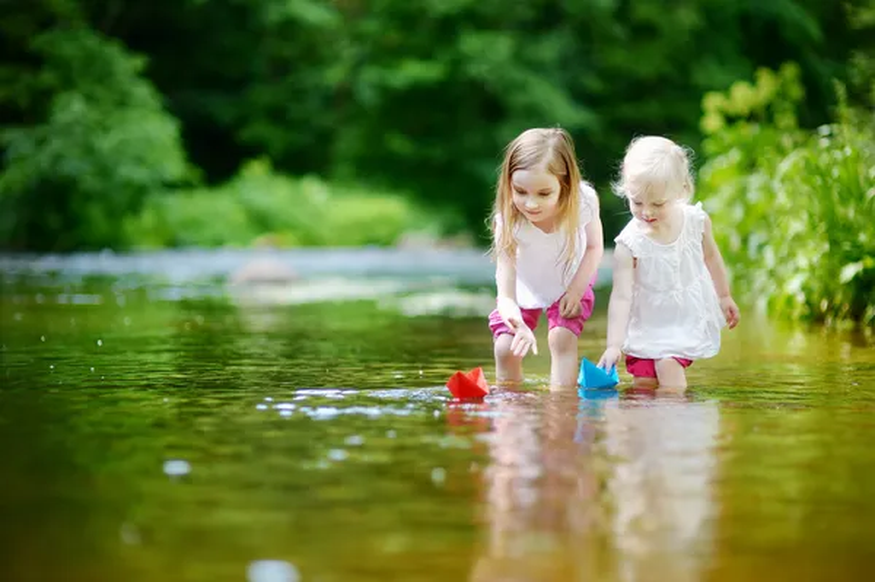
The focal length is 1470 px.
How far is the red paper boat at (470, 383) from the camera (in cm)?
500.0
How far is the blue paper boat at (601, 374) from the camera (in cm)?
534.8
